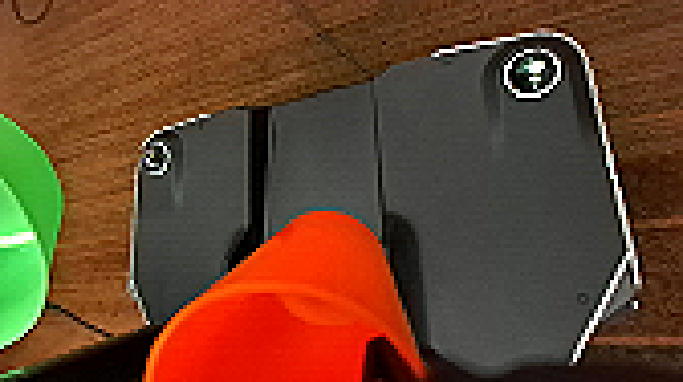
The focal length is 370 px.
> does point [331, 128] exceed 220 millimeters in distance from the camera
yes
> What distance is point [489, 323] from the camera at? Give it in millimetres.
370
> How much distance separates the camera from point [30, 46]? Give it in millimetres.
1209
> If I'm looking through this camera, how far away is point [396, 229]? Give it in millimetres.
418
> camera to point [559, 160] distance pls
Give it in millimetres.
370
